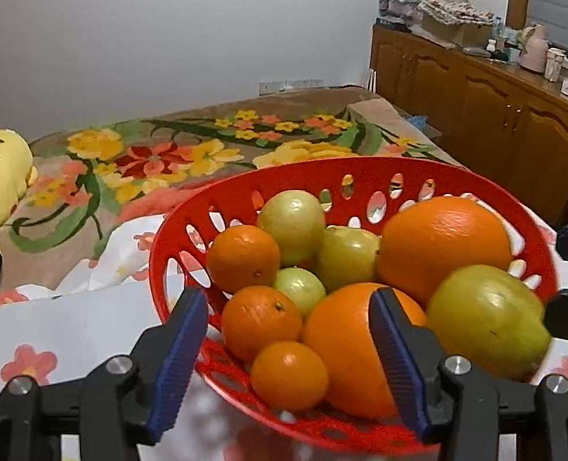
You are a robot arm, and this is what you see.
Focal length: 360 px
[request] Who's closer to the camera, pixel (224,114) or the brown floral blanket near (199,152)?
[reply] the brown floral blanket near (199,152)
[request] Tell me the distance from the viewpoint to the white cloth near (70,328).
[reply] 0.247 m
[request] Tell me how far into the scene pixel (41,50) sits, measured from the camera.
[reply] 1.391 m
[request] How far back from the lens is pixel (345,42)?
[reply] 2.021 m
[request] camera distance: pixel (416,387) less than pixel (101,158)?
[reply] yes
